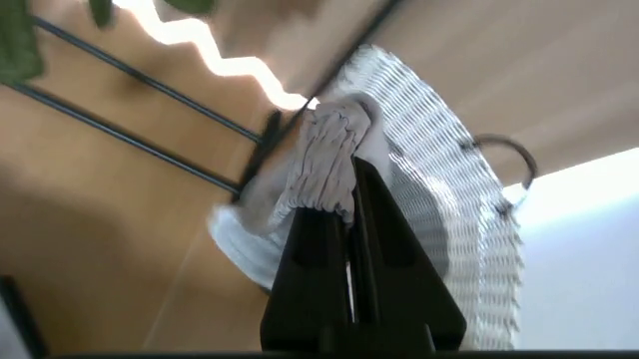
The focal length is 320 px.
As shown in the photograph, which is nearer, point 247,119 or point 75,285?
point 75,285

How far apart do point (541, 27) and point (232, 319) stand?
840 mm

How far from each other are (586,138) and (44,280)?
3.980 feet

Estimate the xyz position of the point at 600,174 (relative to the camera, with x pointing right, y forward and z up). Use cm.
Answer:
(72.7, 82.9, 1.7)

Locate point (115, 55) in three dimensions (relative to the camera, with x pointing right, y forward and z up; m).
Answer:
(-0.429, 0.678, 0.265)

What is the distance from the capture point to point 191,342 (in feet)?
2.103

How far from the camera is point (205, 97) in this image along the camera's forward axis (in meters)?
0.750

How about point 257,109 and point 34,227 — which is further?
point 257,109

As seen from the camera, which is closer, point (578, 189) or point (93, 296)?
point (93, 296)

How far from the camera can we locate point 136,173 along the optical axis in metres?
0.662

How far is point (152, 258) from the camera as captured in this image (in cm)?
64.5

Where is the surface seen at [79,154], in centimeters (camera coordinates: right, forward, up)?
(-46.4, 62.3, 5.1)

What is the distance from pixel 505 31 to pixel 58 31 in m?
0.879

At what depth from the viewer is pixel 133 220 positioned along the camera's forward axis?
644mm

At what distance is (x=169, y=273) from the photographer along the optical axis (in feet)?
2.140

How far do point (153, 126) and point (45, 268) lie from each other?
32.5 centimetres

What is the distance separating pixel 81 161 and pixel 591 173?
3.936ft

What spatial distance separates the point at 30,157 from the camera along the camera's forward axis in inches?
23.18

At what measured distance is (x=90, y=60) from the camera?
651 millimetres

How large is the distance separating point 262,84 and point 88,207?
1.553ft

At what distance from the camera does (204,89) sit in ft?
2.462
